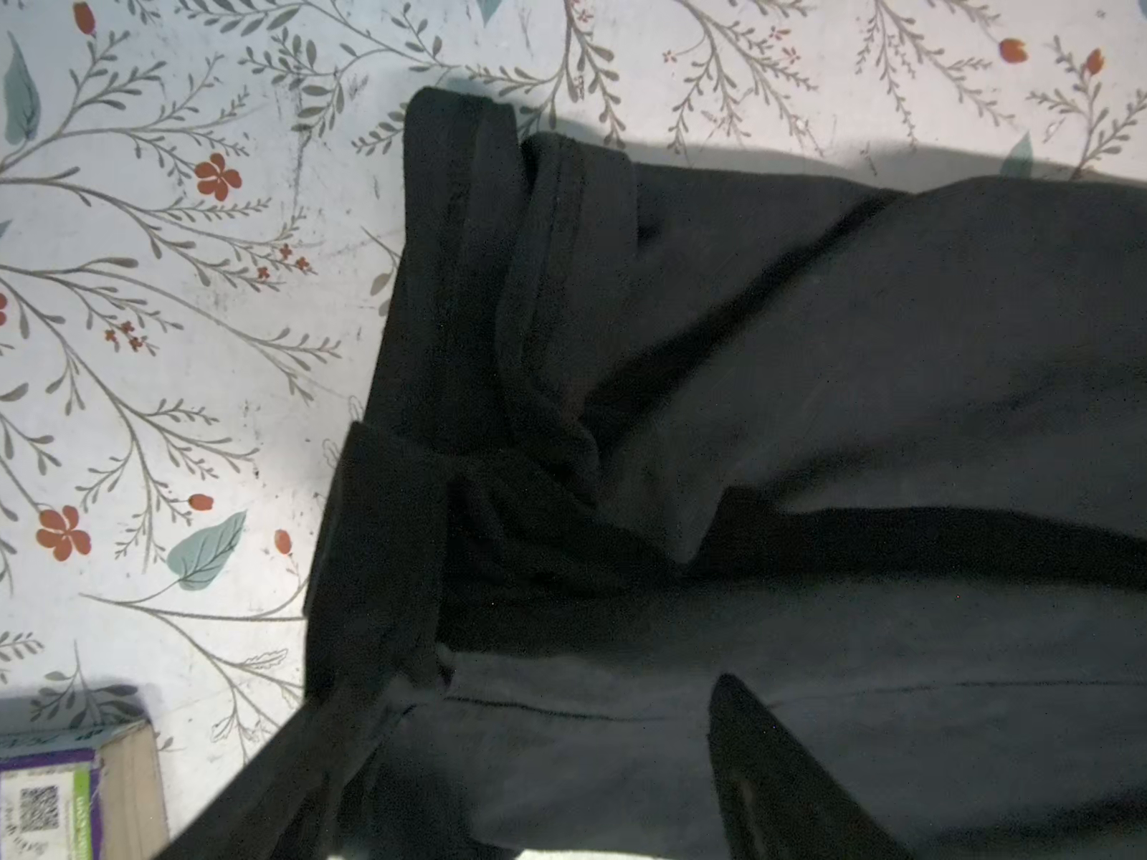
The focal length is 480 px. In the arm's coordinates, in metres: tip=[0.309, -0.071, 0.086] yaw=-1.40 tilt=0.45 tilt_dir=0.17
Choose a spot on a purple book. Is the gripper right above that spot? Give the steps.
Purple book: pixel (46, 795)
Spot straight below the gripper: (522, 582)
Gap right in the image ≈ -0.149 m
Gap up in the image ≈ -0.056 m
Image right, in the arm's axes = (cos(yaw), sin(yaw)) = (cos(-1.40), sin(-1.40)) = (0.170, -0.985)
Image up, in the arm's axes = (-sin(yaw), cos(yaw)) = (0.985, 0.170)
Move = gap right × image right + gap up × image up = -0.149 × (0.170, -0.985) + (-0.056) × (0.985, 0.170) = (-0.080, 0.137) m
Target = tip + move = (0.309, -0.071) + (-0.080, 0.137) = (0.229, 0.066) m
Distance to move = √((-0.080)² + 0.137²) = 0.159 m
Lined up (within 0.02 m)? 0.159 ≥ 0.02, so no
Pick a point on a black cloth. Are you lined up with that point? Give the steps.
Black cloth: pixel (801, 434)
Spot straight below the gripper: (522, 582)
Gap right in the image ≈ 0.085 m
Gap up in the image ≈ 0.048 m
Image right, in the arm's axes = (cos(yaw), sin(yaw)) = (cos(-1.40), sin(-1.40)) = (0.170, -0.985)
Image up, in the arm's axes = (-sin(yaw), cos(yaw)) = (0.985, 0.170)
Move = gap right × image right + gap up × image up = 0.085 × (0.170, -0.985) + 0.048 × (0.985, 0.170) = (0.062, -0.076) m
Target = tip + move = (0.309, -0.071) + (0.062, -0.076) = (0.371, -0.147) m
Distance to move = √(0.062² + (-0.076)²) = 0.098 m
Lined up (within 0.02 m)? 0.098 ≥ 0.02, so no
